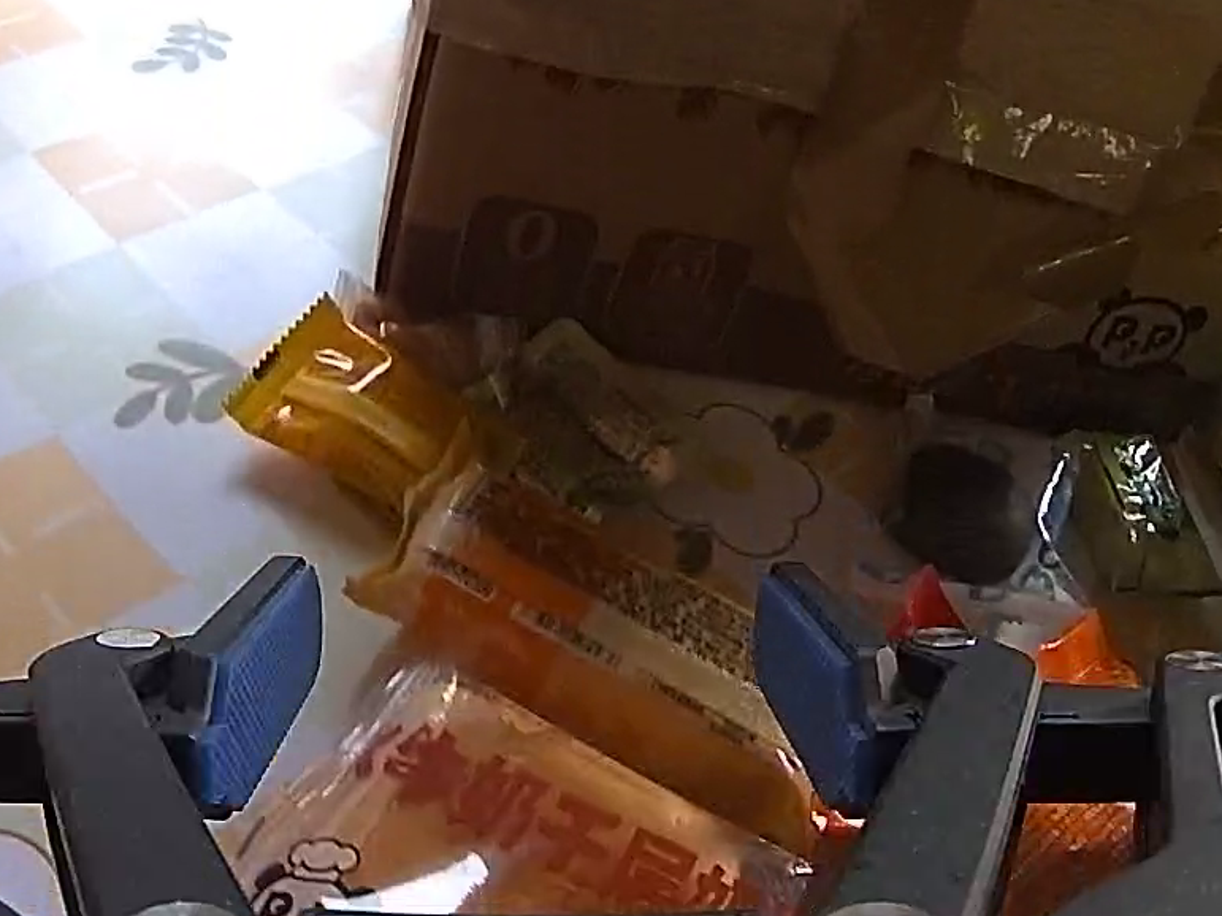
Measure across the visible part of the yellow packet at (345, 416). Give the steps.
Real span ≈ 3.8 cm
Endpoints: (308, 464), (398, 351)
Apparent span = √((398 − 308)² + (464 − 351)²) = 144 px
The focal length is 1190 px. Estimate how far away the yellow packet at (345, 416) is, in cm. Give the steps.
Distance = focal length × real span ÷ apparent span = 1190 × 3.8 ÷ 144 = 31.4 cm
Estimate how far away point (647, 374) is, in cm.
35.6
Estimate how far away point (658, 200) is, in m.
0.315
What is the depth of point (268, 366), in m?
0.304
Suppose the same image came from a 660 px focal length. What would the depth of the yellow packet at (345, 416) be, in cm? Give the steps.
Distance = focal length × real span ÷ apparent span = 660 × 3.8 ÷ 144 = 17.4 cm
